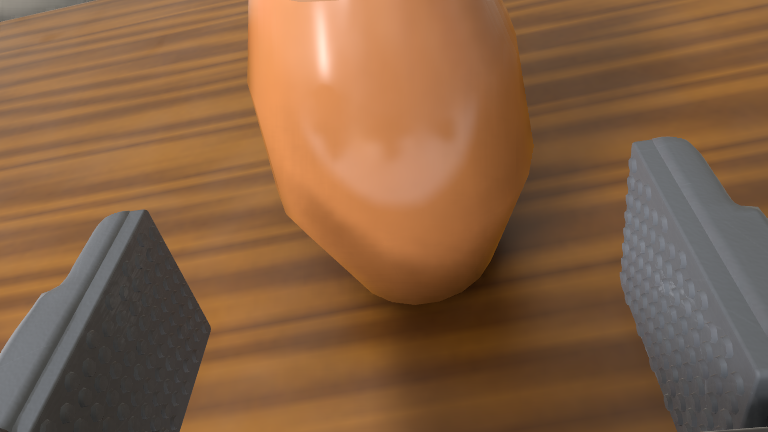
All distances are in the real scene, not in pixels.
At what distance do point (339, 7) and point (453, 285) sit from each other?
0.333 ft

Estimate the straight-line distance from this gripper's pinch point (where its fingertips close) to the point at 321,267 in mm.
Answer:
102

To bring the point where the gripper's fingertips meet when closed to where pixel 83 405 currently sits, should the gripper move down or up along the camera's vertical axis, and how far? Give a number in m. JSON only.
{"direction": "down", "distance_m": 0.023}

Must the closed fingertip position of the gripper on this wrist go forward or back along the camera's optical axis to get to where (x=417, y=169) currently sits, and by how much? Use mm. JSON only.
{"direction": "forward", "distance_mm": 20}

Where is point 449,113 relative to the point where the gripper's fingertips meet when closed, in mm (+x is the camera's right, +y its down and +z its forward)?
(13, -31, 13)

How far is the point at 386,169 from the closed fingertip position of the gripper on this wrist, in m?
0.03

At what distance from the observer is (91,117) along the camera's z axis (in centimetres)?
33.5

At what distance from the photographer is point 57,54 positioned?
0.40 metres

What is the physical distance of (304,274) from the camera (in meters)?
0.23

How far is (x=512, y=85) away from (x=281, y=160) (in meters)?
0.06

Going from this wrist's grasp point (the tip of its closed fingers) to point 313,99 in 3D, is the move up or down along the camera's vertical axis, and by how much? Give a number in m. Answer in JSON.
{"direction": "up", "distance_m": 0.034}

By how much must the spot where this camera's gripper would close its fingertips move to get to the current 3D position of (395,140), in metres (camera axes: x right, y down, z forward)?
(0.001, -0.024, 0.014)

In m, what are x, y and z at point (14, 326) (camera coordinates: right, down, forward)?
(-0.143, 0.043, 0.238)

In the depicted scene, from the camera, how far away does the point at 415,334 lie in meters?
0.20

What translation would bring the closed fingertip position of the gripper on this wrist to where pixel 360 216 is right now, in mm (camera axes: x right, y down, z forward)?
(-8, -6, 31)

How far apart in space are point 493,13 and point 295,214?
0.08m

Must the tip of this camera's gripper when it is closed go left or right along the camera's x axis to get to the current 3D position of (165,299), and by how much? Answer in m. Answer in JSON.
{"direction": "left", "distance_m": 0.047}

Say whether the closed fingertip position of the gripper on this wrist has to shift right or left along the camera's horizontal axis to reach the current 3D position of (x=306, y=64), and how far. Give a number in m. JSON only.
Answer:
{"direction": "left", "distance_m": 0.020}

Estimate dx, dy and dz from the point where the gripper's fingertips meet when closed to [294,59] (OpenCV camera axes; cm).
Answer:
(-2.3, -4.3, 1.0)

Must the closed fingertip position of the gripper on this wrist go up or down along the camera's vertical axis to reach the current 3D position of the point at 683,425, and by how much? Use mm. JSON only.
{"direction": "down", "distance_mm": 28}
